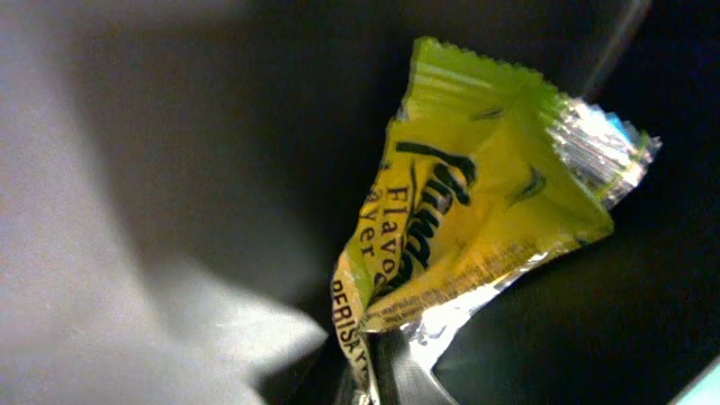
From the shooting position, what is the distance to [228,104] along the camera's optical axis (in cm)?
6.1

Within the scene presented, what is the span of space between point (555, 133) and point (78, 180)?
0.275 ft

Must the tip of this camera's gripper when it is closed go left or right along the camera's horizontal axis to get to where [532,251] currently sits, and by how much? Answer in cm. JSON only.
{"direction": "right", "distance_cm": 3.4}

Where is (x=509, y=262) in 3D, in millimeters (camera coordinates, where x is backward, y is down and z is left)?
(-72, 12, -29)

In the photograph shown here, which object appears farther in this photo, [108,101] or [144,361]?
[144,361]

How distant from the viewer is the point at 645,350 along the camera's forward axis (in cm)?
6.4

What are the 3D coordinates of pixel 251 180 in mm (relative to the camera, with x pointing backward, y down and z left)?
(-68, -4, 21)

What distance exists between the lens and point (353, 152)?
70 mm

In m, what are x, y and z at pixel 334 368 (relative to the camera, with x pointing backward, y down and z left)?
(-0.064, 0.029, 0.005)

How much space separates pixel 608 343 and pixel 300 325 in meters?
0.065

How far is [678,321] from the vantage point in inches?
2.39

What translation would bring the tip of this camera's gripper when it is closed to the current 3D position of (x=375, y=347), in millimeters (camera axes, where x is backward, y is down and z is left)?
(18, -3, -4)

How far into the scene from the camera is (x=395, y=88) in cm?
6.5

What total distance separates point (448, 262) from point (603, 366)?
0.035 meters

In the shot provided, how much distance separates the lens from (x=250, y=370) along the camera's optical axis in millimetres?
93

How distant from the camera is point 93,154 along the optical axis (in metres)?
0.060

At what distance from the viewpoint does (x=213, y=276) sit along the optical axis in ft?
0.251

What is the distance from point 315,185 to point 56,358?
0.069 m

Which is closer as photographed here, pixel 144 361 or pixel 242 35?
pixel 242 35

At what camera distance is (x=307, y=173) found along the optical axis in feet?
0.230

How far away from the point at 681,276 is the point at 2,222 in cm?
11.6

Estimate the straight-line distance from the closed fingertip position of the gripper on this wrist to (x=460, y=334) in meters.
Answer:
0.027
